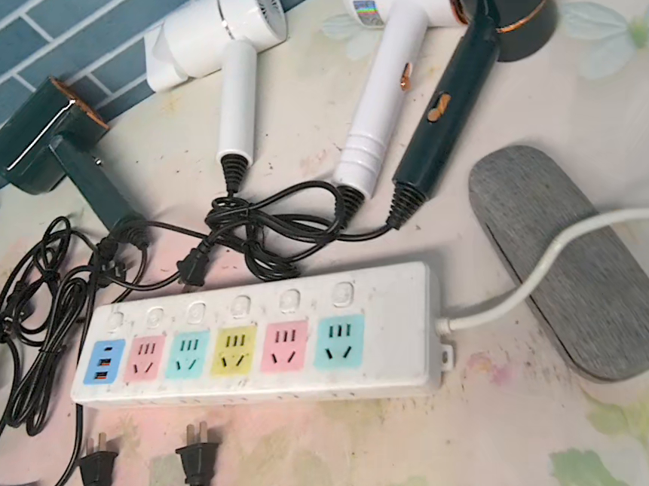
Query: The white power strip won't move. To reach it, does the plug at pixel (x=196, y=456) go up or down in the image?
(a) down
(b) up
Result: (b) up
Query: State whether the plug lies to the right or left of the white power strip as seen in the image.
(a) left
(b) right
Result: (a) left
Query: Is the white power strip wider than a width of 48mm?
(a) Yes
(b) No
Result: (a) Yes
